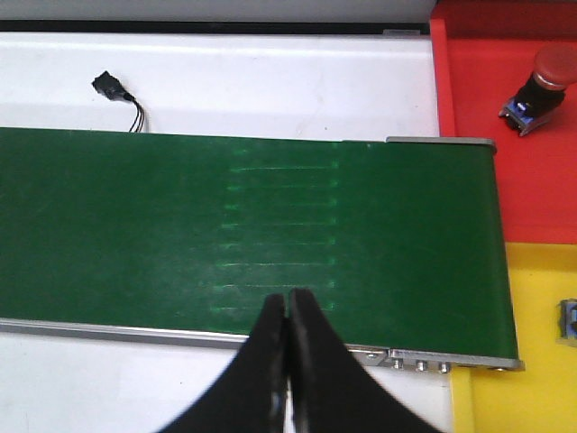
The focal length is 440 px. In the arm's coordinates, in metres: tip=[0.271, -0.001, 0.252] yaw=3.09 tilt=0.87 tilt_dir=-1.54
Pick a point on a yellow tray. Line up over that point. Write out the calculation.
Yellow tray: pixel (534, 400)
Where the gripper would land: (324, 397)
Gap right in the picture ≈ 0.141 m
Gap up in the picture ≈ -0.002 m
Picture right, in the arm's axes = (cos(yaw), sin(yaw)) = (cos(3.09), sin(3.09)) = (-0.999, 0.052)
Picture up, in the arm's axes = (-sin(yaw), cos(yaw)) = (-0.052, -0.999)
Move = gap right · picture right + gap up · picture up = 0.141 · (-0.999, 0.052) + (-0.002) · (-0.052, -0.999) = (-0.141, 0.009) m
New position = tip + move = (0.271, -0.001) + (-0.141, 0.009) = (0.130, 0.008) m
Length of the move = √((-0.141)² + 0.009²) = 0.141 m
Lined up before the move (within 0.02 m)? 0.141 ≥ 0.02, so no
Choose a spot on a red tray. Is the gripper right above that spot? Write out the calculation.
Red tray: pixel (488, 42)
Where the gripper would land: (324, 397)
Gap right in the picture ≈ 0.182 m
Gap up in the picture ≈ 0.323 m
Picture right, in the arm's axes = (cos(yaw), sin(yaw)) = (cos(3.09), sin(3.09)) = (-0.999, 0.052)
Picture up, in the arm's axes = (-sin(yaw), cos(yaw)) = (-0.052, -0.999)
Move = gap right · picture right + gap up · picture up = 0.182 · (-0.999, 0.052) + 0.323 · (-0.052, -0.999) = (-0.199, -0.313) m
New position = tip + move = (0.271, -0.001) + (-0.199, -0.313) = (0.072, -0.314) m
Length of the move = √((-0.199)² + (-0.313)²) = 0.371 m
Lined up (within 0.02 m)? 0.371 ≥ 0.02, so no
